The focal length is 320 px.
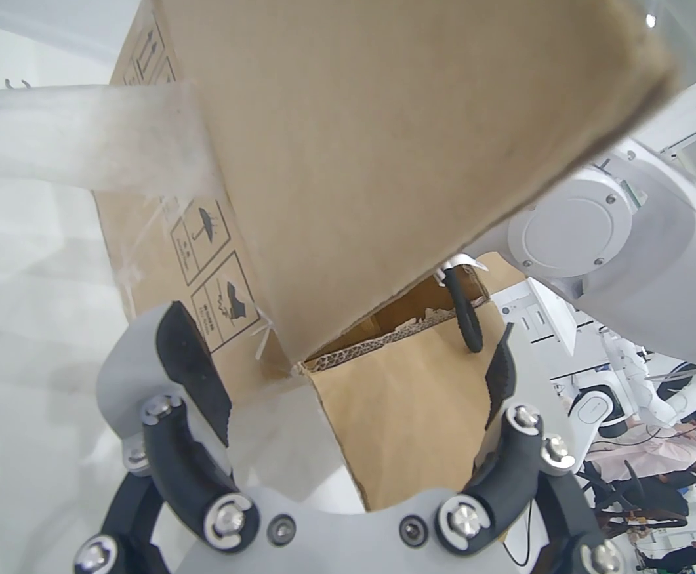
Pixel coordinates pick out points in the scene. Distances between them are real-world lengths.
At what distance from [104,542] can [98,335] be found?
0.649 ft

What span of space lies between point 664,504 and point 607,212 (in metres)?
3.003

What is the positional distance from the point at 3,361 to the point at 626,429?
215.4cm

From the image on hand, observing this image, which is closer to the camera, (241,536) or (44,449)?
(241,536)

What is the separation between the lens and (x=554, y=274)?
0.222 metres

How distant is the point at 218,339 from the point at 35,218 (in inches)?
7.47

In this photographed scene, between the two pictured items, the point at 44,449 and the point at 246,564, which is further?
the point at 44,449

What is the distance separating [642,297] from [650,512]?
2.960 m

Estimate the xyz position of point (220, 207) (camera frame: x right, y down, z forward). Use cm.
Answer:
(-5.6, -3.5, 14.0)

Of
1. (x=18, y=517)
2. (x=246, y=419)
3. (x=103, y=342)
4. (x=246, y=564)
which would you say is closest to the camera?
(x=246, y=564)

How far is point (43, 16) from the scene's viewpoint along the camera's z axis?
286 millimetres

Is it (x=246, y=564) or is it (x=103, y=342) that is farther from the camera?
(x=103, y=342)

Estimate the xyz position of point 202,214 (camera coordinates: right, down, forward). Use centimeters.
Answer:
(-6.9, -3.4, 14.9)

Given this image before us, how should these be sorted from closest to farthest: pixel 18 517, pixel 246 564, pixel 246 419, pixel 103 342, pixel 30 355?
pixel 246 564, pixel 18 517, pixel 30 355, pixel 103 342, pixel 246 419

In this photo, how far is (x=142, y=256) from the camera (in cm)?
19.8

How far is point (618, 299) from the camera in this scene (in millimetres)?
206

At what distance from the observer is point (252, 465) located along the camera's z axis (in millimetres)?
246

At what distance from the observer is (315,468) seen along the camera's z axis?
0.285m

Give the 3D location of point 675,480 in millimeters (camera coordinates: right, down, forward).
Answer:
(2241, 1313, 1835)

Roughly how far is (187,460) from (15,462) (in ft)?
0.583

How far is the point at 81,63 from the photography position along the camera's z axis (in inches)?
11.62

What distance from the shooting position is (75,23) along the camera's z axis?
12.19 inches

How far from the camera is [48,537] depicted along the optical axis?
147 mm
